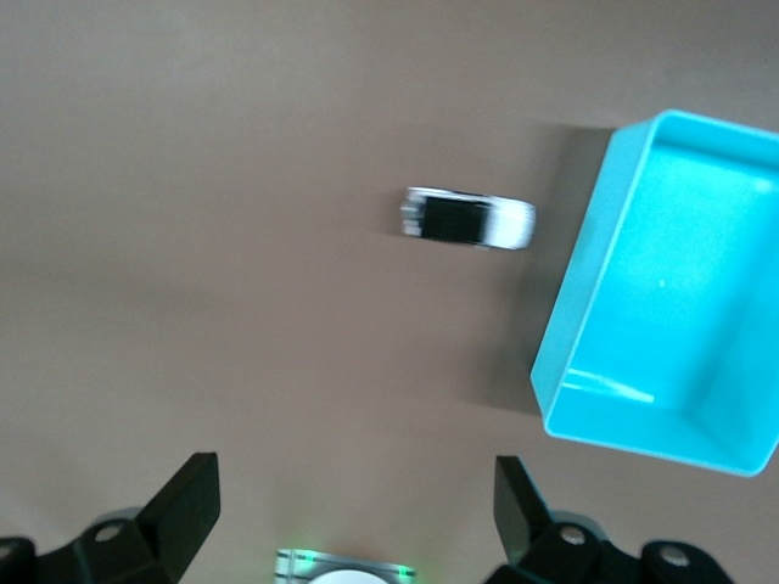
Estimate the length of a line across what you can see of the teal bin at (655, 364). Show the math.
Real span ≈ 29.1 cm
Edge pixels: (645, 453), (714, 120)
Span in pixels = √((714 - 645)² + (453 - 120)²) = 340 px
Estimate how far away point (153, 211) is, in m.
0.461
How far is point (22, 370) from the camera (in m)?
0.518
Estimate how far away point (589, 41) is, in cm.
40.9
